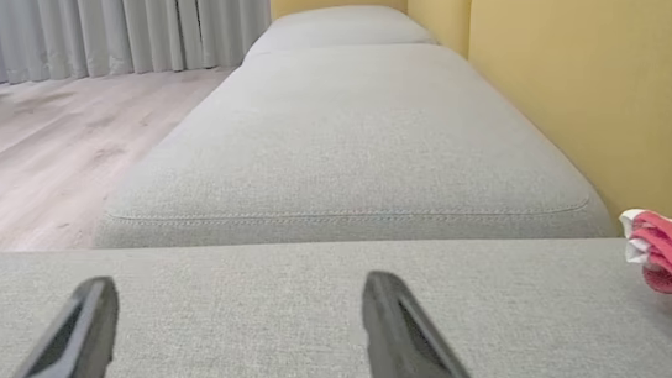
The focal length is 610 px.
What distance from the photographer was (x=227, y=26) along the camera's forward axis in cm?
364.9

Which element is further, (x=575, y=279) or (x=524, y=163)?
(x=524, y=163)

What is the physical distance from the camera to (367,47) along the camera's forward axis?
1.522 m

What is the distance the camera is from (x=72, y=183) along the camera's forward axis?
179.3 centimetres

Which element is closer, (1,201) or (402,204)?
(402,204)

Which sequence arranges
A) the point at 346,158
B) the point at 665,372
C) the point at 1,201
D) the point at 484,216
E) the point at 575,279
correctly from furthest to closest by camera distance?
the point at 1,201 > the point at 346,158 > the point at 484,216 > the point at 575,279 > the point at 665,372

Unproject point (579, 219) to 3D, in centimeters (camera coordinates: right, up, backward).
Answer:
(23.8, -3.2, -65.0)

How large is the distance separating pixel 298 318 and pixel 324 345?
0.034m

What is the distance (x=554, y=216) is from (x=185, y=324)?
429 mm

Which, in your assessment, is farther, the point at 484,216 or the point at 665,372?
the point at 484,216

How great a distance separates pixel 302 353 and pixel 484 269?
0.160m

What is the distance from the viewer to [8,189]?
1.745 metres

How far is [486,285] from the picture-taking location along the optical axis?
0.397 m

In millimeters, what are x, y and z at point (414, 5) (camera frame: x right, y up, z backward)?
(285, 692, -2471)

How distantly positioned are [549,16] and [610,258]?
66.0cm

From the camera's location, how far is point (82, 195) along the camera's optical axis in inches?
66.19

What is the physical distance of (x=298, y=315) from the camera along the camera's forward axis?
1.157ft

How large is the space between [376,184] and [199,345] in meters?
0.373

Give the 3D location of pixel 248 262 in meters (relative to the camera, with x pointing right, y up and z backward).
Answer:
(-0.062, -0.052, -0.428)

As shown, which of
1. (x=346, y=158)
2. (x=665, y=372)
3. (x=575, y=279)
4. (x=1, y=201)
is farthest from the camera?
(x=1, y=201)

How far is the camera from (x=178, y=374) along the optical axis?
0.293m

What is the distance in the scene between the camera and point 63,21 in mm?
3606

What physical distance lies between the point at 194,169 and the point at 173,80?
279.8 cm
